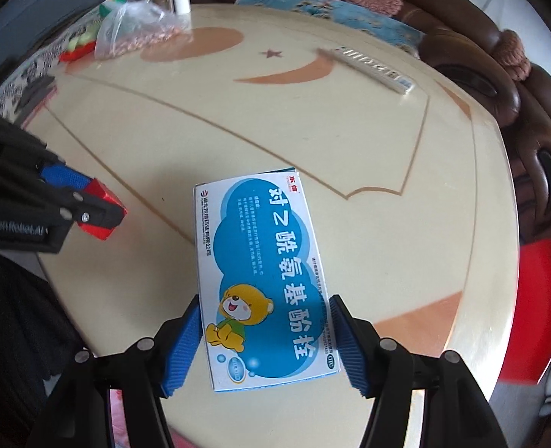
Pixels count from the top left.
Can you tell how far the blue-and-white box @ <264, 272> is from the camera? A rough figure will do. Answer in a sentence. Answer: The depth of the blue-and-white box @ <264, 272> is 4 in.
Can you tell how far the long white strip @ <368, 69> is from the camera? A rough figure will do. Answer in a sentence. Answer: The depth of the long white strip @ <368, 69> is 11 in.
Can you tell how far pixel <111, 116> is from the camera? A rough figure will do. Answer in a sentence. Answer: The depth of pixel <111, 116> is 9 in.
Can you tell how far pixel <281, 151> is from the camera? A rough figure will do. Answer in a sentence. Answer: The depth of pixel <281, 151> is 8 in.
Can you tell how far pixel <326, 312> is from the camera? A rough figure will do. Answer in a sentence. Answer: The depth of pixel <326, 312> is 4 in.
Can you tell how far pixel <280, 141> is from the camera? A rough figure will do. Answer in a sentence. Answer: The depth of pixel <280, 141> is 8 in.
